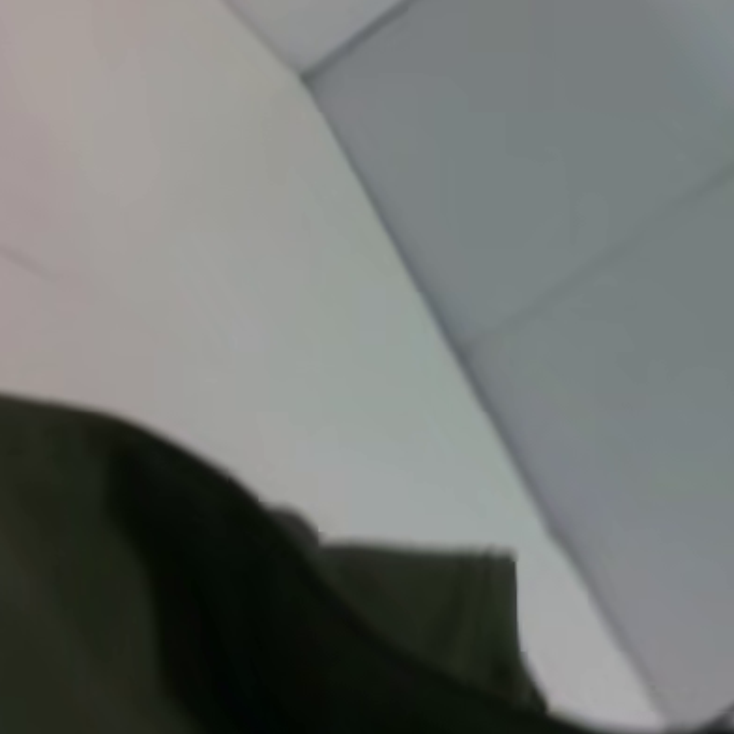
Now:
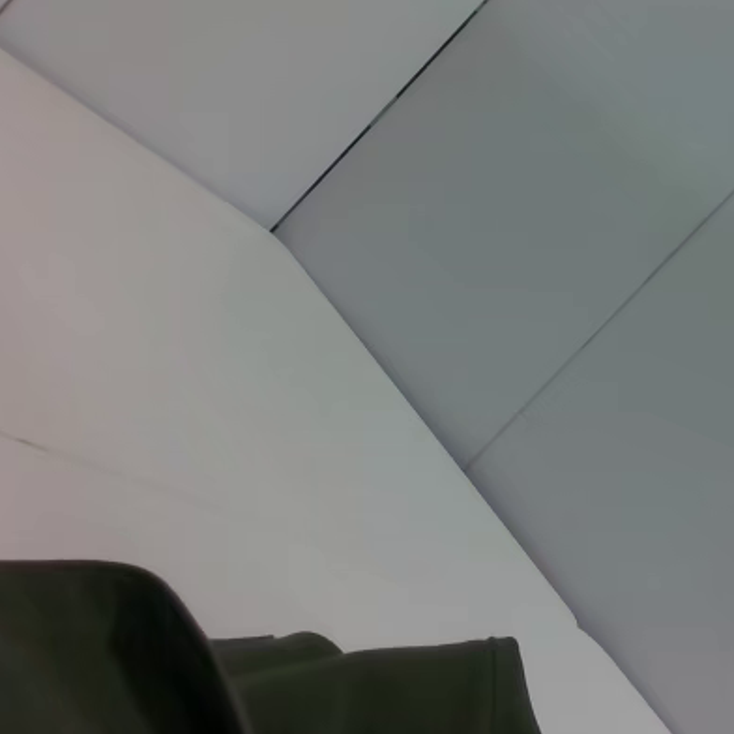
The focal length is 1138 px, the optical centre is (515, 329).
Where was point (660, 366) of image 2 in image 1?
[681, 287]
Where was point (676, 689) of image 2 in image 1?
[641, 614]
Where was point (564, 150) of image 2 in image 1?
[620, 44]
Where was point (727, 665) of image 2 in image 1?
[696, 599]
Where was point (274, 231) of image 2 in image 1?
[304, 79]
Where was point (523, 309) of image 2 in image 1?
[549, 205]
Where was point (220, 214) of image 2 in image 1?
[249, 51]
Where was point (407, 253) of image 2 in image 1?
[438, 126]
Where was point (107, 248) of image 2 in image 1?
[129, 64]
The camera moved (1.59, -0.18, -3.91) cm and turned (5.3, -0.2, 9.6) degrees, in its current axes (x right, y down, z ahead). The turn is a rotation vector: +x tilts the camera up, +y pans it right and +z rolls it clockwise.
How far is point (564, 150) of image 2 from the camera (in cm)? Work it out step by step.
Match in image 1: (620, 44)
Lens distortion: small
Without the rotation = (620, 44) rotated by (-5.3, 0.2, -9.6) degrees = (583, 140)
Disparity in x = 583 - 564 = 19 px
Pixels from centre = 583 - 515 = 68 px
Depth = (focal length * move right - pixels from centre * move ahead) / disparity = (1138 * 1.59 - 68 * (-3.91)) / 19 = (1809.42 - (-265.88)) / 19 = 2075.3 / 19 = 109.2 cm
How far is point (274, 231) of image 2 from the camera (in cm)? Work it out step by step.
Match in image 1: (304, 79)
Lens distortion: small
Without the rotation = (304, 79) rotated by (-5.3, 0.2, -9.6) degrees = (282, 225)
Disparity in x = 282 - 274 = 8 px, too small to triangulate
Depth by eye ~ 120.9 cm
